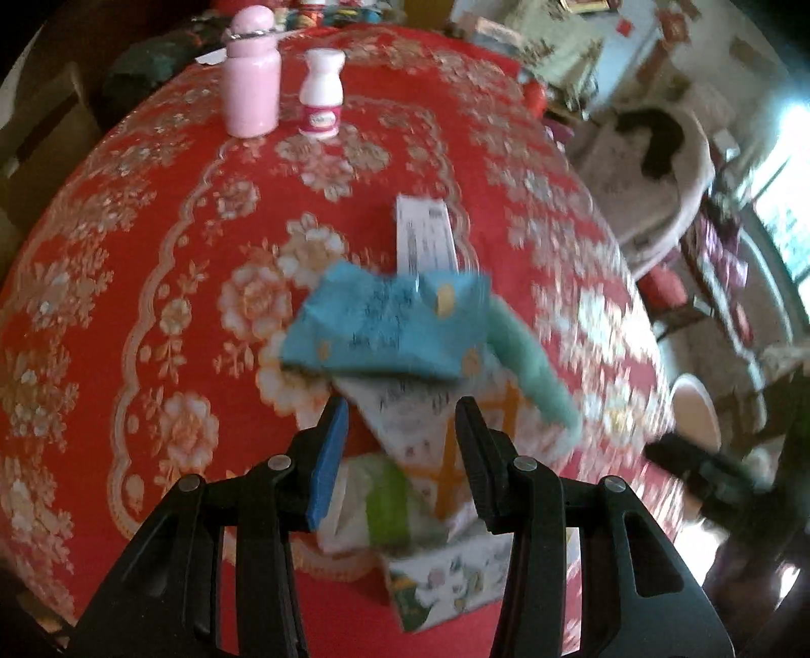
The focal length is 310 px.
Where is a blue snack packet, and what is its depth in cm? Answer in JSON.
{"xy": [420, 325], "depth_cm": 18.0}
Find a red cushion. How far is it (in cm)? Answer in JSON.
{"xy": [662, 289], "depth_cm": 109.2}
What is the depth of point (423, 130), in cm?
37.0
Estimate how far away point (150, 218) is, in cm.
21.4
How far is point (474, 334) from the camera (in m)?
0.179
